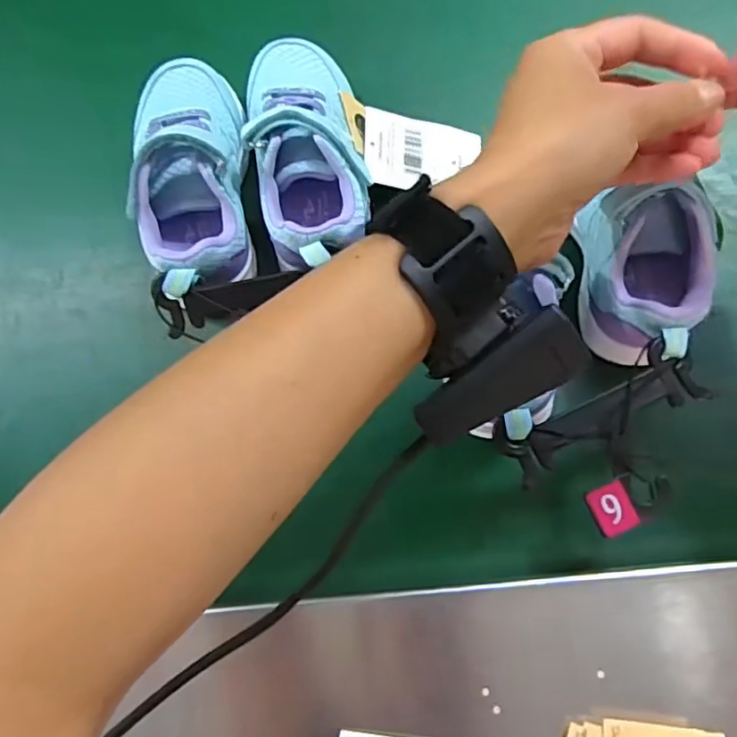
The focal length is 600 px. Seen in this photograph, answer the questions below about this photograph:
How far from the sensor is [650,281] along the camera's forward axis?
0.33 metres

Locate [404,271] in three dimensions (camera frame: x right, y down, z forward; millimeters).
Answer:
(12, -32, 196)

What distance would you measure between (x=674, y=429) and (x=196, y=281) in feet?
0.88

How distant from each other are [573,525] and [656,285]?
140 mm

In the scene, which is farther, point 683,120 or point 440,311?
point 683,120

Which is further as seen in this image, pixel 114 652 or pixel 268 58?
pixel 268 58

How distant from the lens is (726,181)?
36.4cm

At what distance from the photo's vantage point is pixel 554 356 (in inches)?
9.00

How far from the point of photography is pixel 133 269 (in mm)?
368

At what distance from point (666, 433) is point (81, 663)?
287 millimetres

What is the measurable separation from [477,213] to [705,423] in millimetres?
209

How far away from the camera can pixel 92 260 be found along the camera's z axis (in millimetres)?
378

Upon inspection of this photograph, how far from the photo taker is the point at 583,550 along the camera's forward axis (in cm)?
31.8

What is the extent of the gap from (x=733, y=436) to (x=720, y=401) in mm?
20

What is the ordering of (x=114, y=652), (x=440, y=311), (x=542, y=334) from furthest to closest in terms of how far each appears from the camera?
(x=542, y=334) > (x=440, y=311) > (x=114, y=652)

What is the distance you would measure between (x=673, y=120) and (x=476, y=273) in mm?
113

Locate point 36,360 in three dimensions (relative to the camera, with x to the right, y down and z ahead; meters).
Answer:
(-0.209, -0.005, 0.375)

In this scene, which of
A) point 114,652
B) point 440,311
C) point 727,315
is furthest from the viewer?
point 727,315

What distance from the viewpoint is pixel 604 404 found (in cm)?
28.3

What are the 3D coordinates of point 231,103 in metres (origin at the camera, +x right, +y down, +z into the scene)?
(-0.084, -0.163, 0.366)

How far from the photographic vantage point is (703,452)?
0.32m

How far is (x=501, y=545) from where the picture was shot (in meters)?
0.33

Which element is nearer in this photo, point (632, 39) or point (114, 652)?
point (114, 652)
